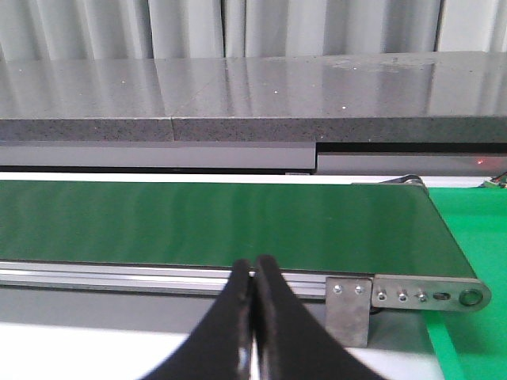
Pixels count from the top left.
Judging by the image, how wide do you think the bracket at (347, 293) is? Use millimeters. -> around 32 millimeters
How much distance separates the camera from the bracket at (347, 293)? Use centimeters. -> around 29.0 centimeters
